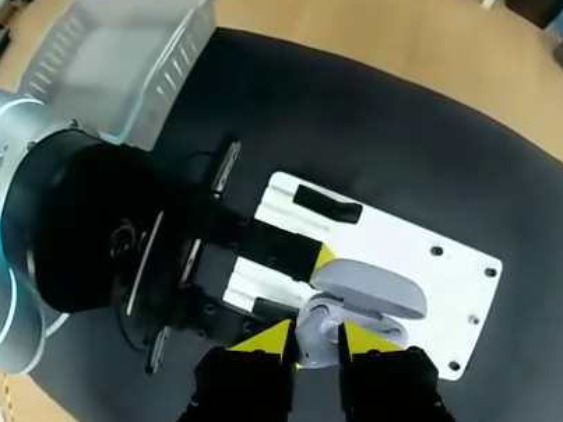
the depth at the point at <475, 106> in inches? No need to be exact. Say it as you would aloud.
forty-two inches
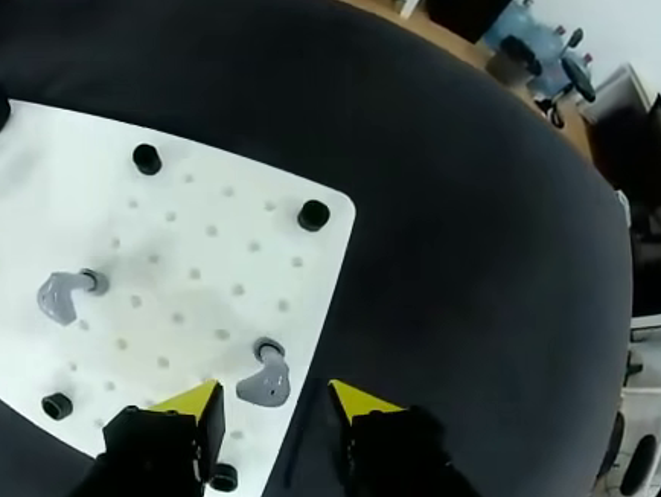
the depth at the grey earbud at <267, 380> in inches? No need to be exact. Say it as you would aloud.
four inches
